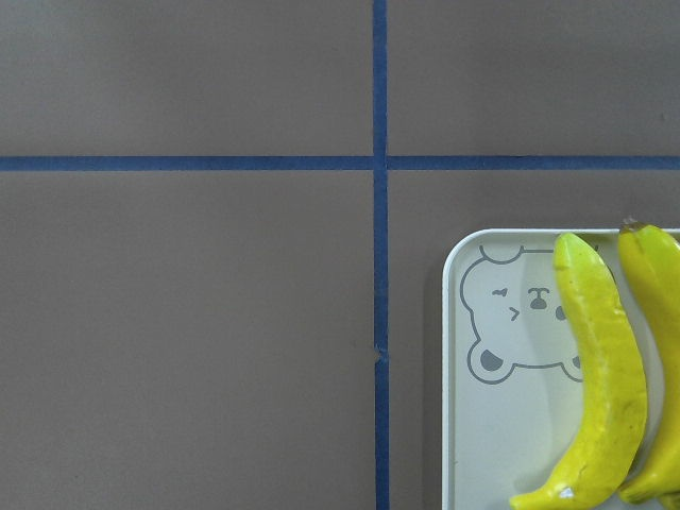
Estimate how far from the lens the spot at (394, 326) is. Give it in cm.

35.3 centimetres.

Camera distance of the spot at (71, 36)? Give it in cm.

34.0 centimetres.

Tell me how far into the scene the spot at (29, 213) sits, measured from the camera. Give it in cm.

34.2 centimetres.

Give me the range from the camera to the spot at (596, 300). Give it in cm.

32.5 centimetres.

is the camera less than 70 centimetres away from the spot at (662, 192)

Yes.

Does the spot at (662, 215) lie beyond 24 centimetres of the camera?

Yes.

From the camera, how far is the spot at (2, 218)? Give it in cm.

34.1 centimetres.

